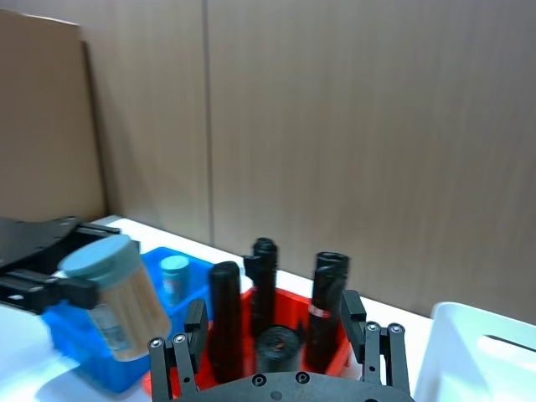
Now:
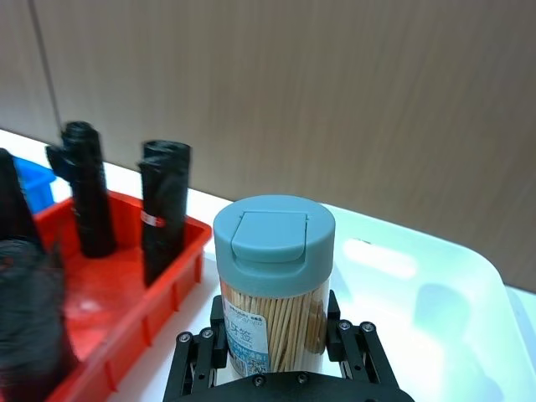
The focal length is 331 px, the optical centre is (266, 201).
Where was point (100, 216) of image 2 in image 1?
[270, 306]
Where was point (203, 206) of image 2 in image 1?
hidden
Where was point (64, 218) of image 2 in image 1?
[244, 307]
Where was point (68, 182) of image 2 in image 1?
[251, 280]
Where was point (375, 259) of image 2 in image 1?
[513, 356]
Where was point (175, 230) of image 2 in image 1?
[335, 321]
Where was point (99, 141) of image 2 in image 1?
[277, 252]
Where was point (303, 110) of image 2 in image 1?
[424, 221]
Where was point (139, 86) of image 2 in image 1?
[282, 200]
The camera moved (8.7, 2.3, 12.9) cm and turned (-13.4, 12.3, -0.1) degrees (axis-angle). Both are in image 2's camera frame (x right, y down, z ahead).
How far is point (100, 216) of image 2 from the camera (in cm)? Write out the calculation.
Match in image 1: (270, 306)
Lens distortion: small
Without the rotation = (270, 306) rotated by (13.4, -12.3, 0.1) degrees = (199, 226)
Parallax in x = 199 - 100 = 99 px
Pixels from centre = 199 - 266 = -67 px
Depth = (focal length · move right - pixels from centre · move ahead) / parallax = (331 · 8.7 - (-67) · 12.9) / 99 = (2879.7 - (-864.3)) / 99 = 3744 / 99 = 37.8 cm
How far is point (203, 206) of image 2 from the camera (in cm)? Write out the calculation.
Match in image 1: hidden, so can't triangulate
Depth by eye ≈ 52.8 cm
